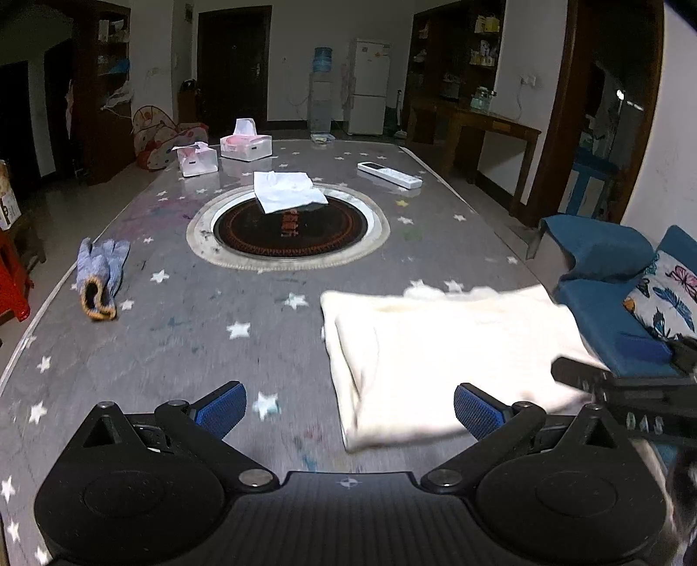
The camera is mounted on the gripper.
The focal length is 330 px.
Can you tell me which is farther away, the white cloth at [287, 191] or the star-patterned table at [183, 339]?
The white cloth.
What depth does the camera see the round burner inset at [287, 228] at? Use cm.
Approximately 46.8 cm.
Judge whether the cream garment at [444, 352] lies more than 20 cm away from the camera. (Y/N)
Y.
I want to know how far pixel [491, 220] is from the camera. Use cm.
Approximately 227.2 cm.
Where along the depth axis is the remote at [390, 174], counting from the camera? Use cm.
Approximately 65.6 cm.
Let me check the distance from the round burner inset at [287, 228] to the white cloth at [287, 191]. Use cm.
Approximately 13.1 cm.
